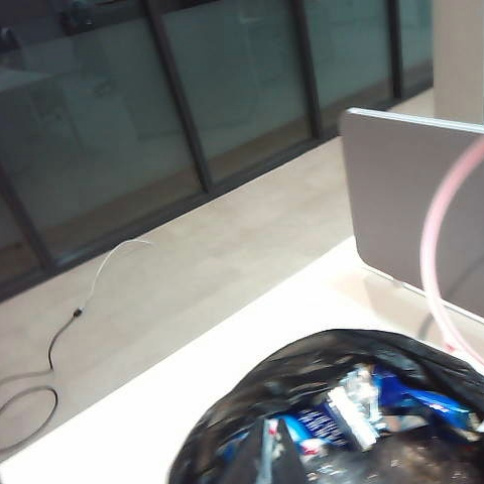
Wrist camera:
Q1. From the wrist camera view, how far is the black garbage bag near (x=300, y=372) from the fingertips? Round it. Spell it out.
A1. thirty centimetres

